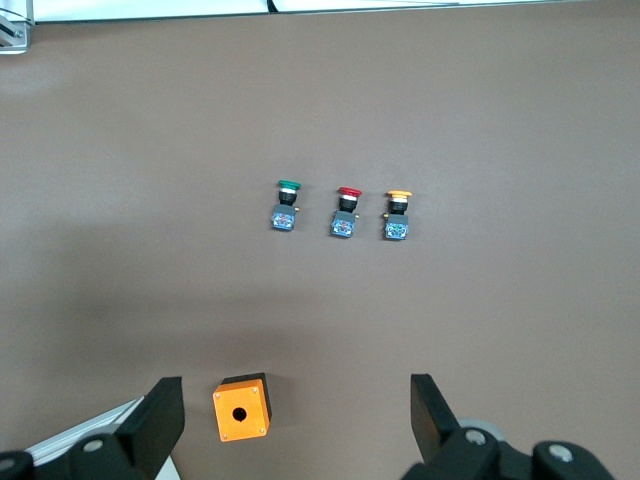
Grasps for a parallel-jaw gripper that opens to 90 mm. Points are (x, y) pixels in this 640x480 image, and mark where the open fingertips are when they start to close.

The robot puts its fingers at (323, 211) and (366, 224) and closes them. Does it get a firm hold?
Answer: Yes

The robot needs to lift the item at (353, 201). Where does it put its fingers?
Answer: [[331, 209], [361, 216]]

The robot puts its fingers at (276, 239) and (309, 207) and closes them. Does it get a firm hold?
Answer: No

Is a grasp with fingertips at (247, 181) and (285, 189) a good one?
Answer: No

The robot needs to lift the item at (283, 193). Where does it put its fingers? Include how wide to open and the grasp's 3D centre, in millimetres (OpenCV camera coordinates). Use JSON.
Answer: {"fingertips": [[272, 202], [303, 208]], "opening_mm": 51, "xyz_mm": [-57, -59, 635]}

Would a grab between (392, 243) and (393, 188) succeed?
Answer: Yes

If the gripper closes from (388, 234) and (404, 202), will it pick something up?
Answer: No

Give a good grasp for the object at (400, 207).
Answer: [[380, 214], [411, 217]]

